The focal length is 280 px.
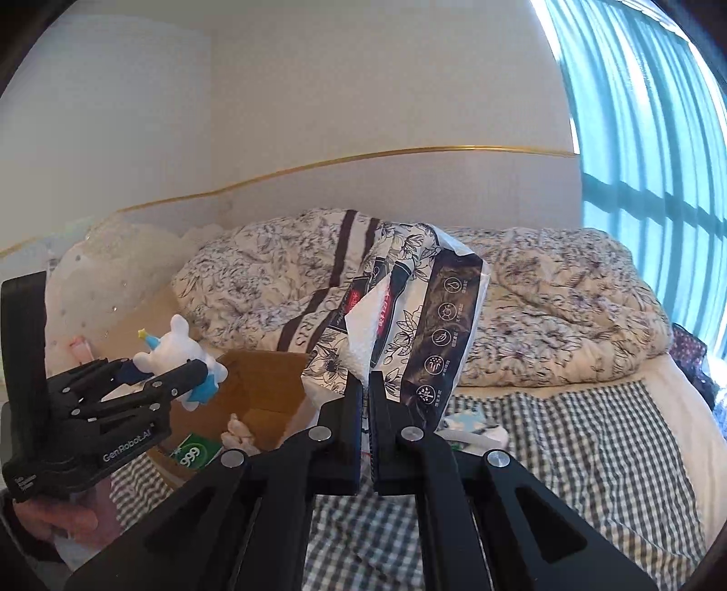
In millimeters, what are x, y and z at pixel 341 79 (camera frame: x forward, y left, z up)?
(1086, 111, 1152)

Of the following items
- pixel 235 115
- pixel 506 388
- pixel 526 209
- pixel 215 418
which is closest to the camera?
pixel 215 418

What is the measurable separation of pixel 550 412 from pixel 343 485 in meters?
0.517

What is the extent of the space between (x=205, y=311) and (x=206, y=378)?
2.552 feet

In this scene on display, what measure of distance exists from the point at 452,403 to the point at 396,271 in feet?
1.432

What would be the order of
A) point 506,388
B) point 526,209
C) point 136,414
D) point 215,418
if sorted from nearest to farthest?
point 136,414, point 215,418, point 506,388, point 526,209

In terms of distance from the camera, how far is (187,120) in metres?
1.244

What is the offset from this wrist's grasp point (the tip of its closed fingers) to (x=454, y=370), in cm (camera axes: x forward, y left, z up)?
(0.6, -4.5, 0.3)

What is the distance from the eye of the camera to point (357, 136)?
118.7 cm

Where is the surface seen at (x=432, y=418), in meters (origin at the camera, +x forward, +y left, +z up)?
(0.130, -0.035, -0.057)

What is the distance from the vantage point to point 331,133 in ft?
4.003

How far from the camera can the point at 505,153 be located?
0.992 meters

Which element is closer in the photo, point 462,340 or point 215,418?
point 462,340

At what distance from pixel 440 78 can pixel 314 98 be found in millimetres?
655

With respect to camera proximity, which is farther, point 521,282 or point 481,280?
point 521,282

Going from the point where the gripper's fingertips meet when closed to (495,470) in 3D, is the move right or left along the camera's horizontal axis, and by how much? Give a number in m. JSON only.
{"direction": "right", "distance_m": 0.036}

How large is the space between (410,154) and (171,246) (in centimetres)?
129.4

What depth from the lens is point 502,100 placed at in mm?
893

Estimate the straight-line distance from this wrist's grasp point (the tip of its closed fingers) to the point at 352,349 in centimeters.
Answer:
1.7

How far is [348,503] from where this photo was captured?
12.79 inches

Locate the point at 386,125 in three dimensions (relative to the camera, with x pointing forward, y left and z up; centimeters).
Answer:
(112.4, -10.9, 84.5)

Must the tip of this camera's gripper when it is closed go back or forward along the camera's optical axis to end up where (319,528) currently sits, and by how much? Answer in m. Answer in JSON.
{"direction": "forward", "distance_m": 0.157}

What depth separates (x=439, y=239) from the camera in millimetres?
150

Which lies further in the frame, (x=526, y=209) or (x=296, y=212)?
(x=296, y=212)

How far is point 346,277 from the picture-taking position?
898 millimetres

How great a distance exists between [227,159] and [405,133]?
1.133 meters

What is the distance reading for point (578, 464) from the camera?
290 mm
